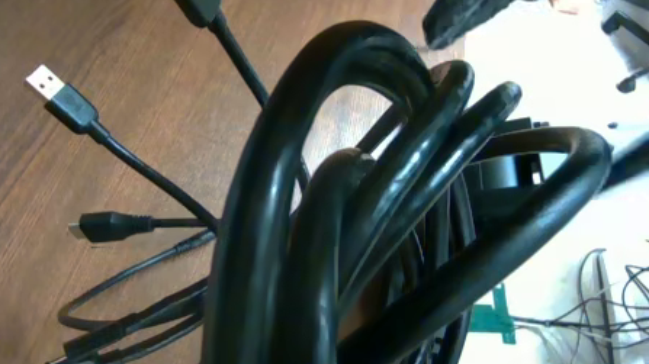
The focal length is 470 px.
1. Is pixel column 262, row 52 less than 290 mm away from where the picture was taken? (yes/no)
No.
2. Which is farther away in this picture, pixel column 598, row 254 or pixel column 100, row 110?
Pixel column 598, row 254.
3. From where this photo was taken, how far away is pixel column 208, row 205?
About 413 mm.
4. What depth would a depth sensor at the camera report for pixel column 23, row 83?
About 402 mm.
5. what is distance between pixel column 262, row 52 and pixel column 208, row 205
About 190 mm.
